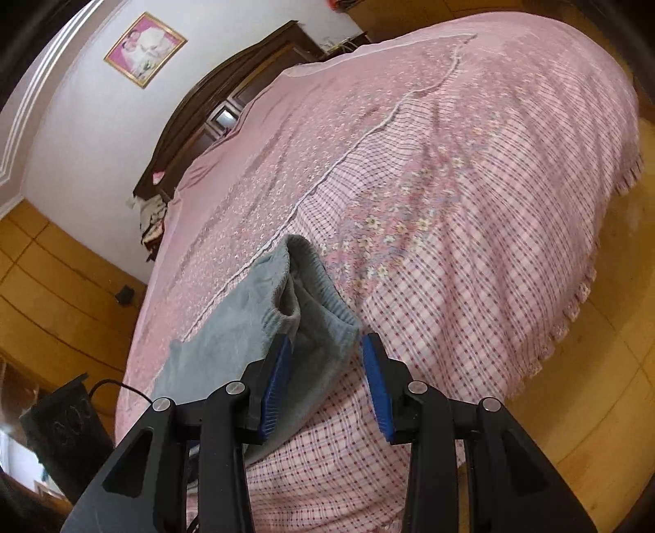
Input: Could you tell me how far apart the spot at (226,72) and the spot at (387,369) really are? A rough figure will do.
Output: 8 ft
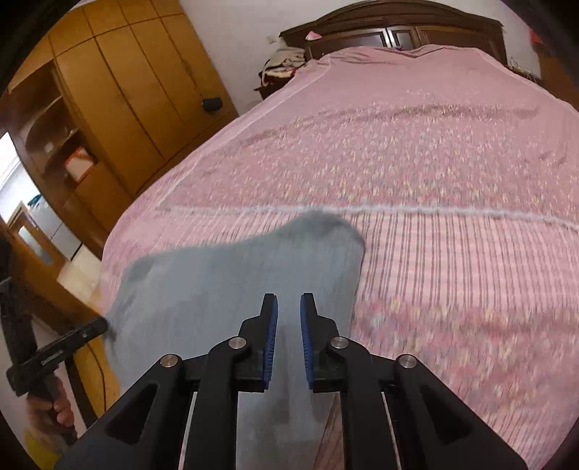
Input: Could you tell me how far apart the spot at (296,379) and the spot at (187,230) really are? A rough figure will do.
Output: 1 ft
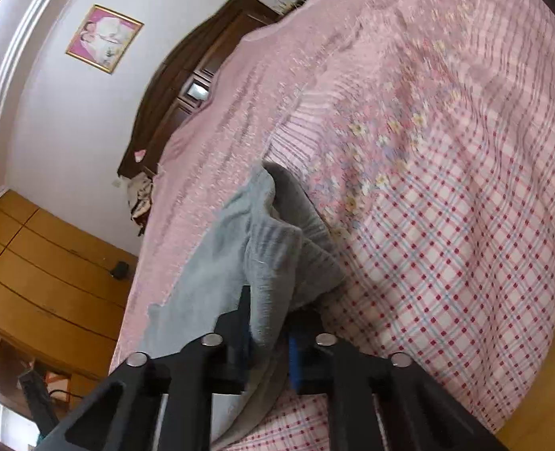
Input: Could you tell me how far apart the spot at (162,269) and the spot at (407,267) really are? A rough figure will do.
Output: 2 ft
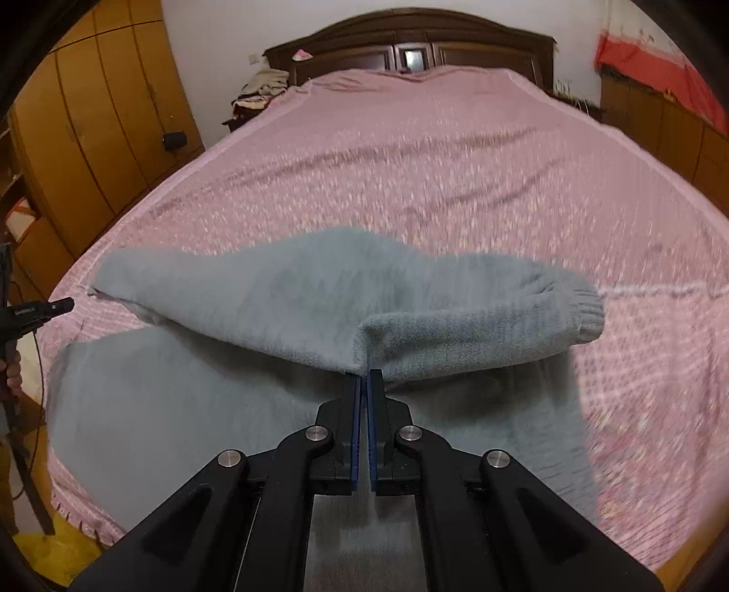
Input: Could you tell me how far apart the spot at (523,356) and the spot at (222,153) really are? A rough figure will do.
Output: 3 ft
